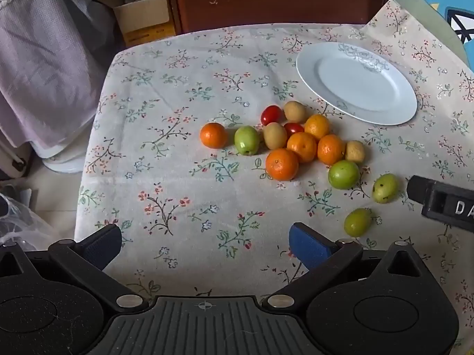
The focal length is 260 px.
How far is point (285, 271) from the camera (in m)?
0.201
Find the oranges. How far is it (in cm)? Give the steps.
Location: (302, 146)
Endpoints: (292, 134), (315, 158)
Size in pixels = √((315 − 292)² + (158 − 134)²) = 33 px
Actual size ≈ 3.4 cm
Distance = focal length × actual size / size in pixels = 260 × 3.4 / 33 = 26.8 cm
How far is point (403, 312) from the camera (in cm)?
4.5
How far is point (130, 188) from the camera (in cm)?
26.8
